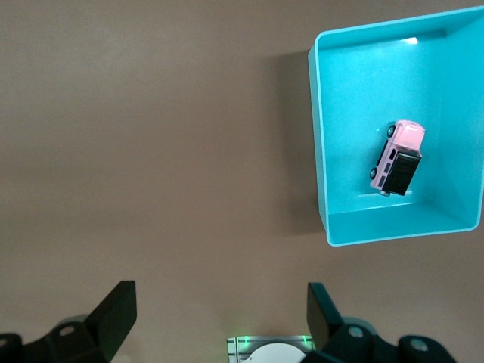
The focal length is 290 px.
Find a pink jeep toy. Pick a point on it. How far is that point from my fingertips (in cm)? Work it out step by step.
Where the fingertips would meet: pixel (224, 289), depth: about 16.4 cm
Pink jeep toy: pixel (401, 156), depth: about 47.7 cm
Forward = object depth - fingertip depth = 47.7 - 16.4 = 31.3 cm
Right of the fingertips: about 26.9 cm
Down from the fingertips: about -10.2 cm
Total distance = sqrt(forward^2 + right^2 + down^2) = sqrt(31.3^2 + 26.9^2 + (-10.2)^2) = 42.5 cm
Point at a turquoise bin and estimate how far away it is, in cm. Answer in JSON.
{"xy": [414, 68], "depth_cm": 47.7}
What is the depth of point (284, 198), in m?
0.550
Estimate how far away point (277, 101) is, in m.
0.498
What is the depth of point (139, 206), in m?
0.559
